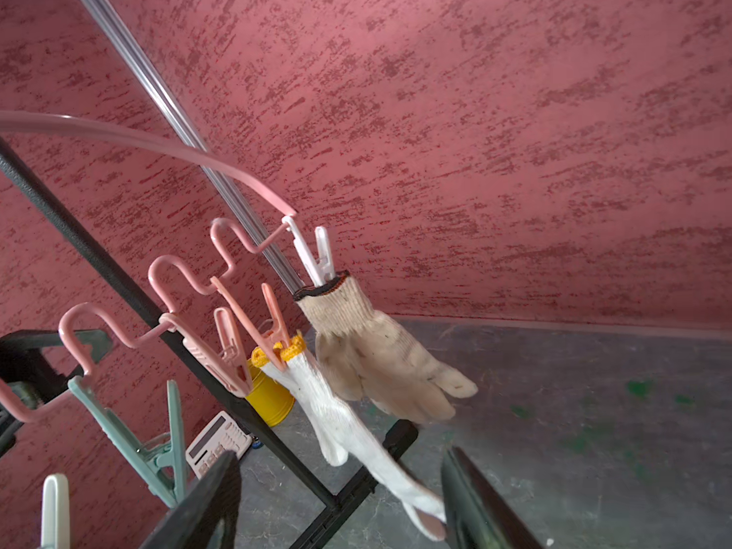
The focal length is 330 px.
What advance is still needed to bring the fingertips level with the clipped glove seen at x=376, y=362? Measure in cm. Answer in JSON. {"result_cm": 18.6}
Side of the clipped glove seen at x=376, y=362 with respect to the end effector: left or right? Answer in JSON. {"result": "right"}
